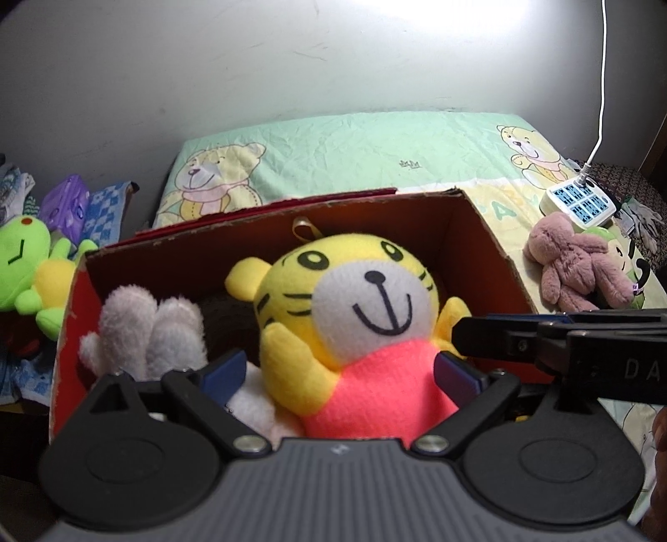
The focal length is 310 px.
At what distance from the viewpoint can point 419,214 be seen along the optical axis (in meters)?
0.220

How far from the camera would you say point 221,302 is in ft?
0.767

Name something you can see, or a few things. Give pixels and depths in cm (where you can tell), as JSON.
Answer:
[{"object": "yellow tiger plush", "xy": [354, 334], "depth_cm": 15.1}, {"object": "red cardboard box", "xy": [492, 246], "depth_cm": 18.6}, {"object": "pink bunny plush", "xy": [575, 267], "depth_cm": 27.4}, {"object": "bedsheet", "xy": [354, 154], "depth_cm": 46.3}, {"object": "green plush", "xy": [25, 267]}, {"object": "power strip", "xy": [580, 202], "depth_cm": 37.3}]

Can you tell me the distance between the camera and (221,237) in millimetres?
196

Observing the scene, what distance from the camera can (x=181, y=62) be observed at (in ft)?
1.265

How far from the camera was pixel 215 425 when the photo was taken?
65mm

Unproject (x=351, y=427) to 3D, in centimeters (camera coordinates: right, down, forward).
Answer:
(0.3, 6.7, 12.7)

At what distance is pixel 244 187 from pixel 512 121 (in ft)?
1.981

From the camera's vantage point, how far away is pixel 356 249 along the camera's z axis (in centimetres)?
17.7

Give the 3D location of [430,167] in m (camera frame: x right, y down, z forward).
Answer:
(0.133, -0.170, 0.447)

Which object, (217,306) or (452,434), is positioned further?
(217,306)

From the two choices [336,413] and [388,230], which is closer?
[336,413]

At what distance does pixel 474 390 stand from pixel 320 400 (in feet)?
0.229

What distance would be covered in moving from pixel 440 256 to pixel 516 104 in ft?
2.061

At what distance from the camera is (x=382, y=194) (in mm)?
211

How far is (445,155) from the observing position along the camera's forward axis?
0.471 meters

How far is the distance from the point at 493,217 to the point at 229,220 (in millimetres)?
345

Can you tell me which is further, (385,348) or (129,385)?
(385,348)
